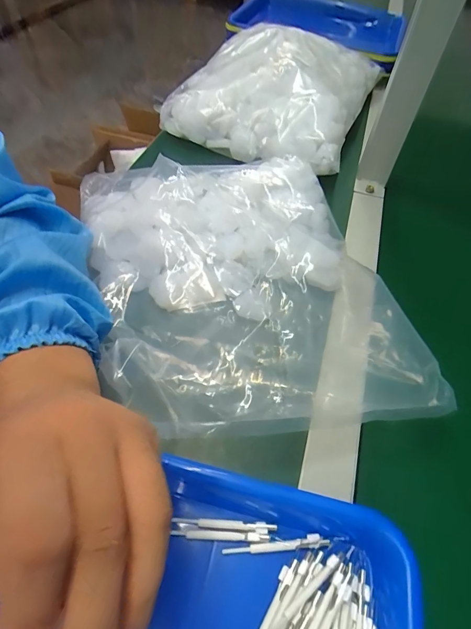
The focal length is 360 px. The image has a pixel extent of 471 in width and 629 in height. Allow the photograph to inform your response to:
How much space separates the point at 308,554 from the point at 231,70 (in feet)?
1.934

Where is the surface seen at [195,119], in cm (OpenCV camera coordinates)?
(-5.3, -26.1, 48.6)

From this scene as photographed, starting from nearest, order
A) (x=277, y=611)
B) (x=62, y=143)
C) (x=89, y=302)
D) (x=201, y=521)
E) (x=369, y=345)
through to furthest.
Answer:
(x=277, y=611)
(x=201, y=521)
(x=89, y=302)
(x=369, y=345)
(x=62, y=143)

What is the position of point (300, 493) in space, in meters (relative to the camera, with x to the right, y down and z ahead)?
(0.042, 0.117, 0.237)

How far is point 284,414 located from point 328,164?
335 millimetres

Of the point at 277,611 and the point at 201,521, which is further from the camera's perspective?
the point at 201,521

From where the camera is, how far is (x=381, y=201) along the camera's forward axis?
0.480 metres

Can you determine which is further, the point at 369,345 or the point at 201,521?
the point at 369,345

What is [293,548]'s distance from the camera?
0.236 metres

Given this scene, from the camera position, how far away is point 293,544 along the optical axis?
0.236 m

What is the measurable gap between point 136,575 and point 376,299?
285 mm

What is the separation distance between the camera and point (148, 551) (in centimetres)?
14.7

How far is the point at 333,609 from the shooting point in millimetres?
210

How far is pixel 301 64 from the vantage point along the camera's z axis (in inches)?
19.04

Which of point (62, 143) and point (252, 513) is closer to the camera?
point (252, 513)

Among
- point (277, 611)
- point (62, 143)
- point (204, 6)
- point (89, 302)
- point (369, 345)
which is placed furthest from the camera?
point (204, 6)

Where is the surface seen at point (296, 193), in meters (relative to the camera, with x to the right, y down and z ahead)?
(0.068, -0.134, 0.404)

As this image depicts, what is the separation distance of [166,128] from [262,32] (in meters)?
0.211

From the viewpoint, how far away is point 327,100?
494mm

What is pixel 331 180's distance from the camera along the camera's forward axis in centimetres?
46.7

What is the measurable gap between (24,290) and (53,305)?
1.14 inches

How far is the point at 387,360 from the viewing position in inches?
12.48

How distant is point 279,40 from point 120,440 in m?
0.564
